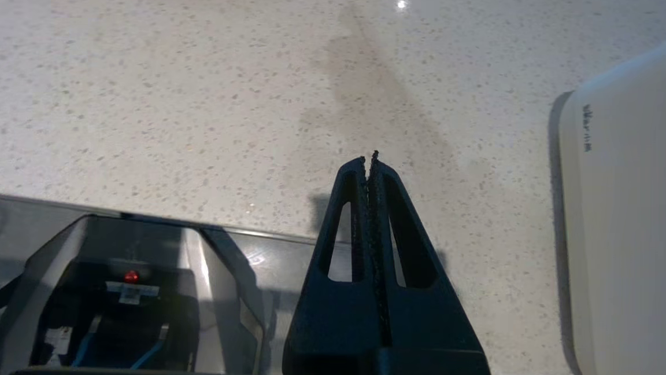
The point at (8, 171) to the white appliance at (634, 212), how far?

approx. 407 millimetres

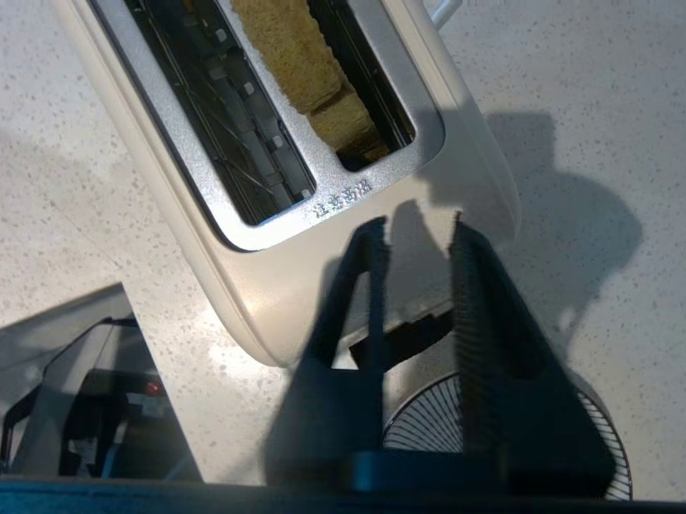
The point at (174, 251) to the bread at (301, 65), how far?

approx. 212 millimetres

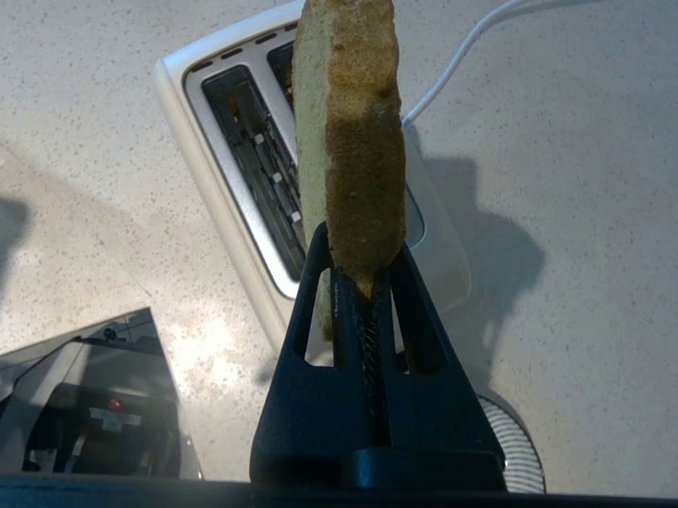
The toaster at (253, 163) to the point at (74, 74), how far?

approx. 270 millimetres

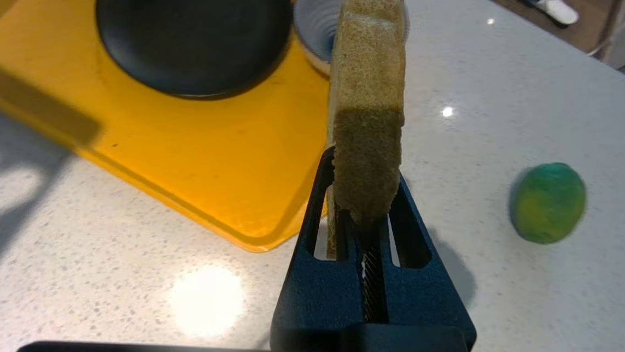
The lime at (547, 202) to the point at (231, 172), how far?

approx. 308 millimetres

